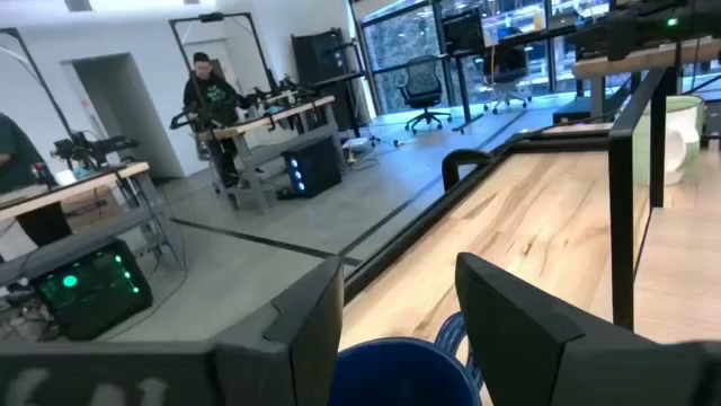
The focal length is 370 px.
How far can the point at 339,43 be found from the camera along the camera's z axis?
4823 millimetres

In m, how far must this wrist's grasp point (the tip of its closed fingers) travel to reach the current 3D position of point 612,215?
0.163

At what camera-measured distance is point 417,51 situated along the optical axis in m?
5.104

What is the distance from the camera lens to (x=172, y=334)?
2.031 meters

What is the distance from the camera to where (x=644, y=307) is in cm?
25.0

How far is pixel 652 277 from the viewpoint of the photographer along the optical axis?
0.902 feet

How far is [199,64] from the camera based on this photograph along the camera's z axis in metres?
3.785

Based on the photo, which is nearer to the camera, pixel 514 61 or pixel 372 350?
pixel 372 350

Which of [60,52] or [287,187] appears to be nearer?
[287,187]

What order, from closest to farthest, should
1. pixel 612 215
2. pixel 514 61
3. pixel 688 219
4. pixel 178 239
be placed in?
1. pixel 612 215
2. pixel 688 219
3. pixel 178 239
4. pixel 514 61

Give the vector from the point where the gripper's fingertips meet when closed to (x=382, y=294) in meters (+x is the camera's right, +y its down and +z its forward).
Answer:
(0.011, 0.082, 0.309)

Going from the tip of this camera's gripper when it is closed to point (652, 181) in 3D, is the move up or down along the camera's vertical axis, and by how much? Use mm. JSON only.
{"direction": "up", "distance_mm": 44}

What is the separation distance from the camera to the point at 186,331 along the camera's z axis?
6.626 feet

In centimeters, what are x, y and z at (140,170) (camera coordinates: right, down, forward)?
(-156.4, -25.2, 253.0)

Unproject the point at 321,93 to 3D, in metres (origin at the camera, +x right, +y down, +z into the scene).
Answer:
(-0.530, -1.420, 4.550)

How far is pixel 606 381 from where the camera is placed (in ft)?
0.157

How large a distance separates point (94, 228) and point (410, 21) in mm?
4475

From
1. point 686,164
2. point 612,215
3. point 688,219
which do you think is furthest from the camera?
point 686,164

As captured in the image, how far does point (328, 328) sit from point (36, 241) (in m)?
3.188

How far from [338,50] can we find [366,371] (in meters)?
4.979

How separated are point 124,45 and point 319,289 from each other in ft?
22.501

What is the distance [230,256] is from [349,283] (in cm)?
262.9

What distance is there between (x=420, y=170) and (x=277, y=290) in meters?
1.986

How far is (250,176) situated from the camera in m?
3.417

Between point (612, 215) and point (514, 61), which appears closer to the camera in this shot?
point (612, 215)

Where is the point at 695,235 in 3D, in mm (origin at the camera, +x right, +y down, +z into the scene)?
(283, 24, 308)

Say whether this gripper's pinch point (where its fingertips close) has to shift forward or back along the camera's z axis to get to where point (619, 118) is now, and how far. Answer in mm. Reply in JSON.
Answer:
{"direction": "forward", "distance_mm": 100}
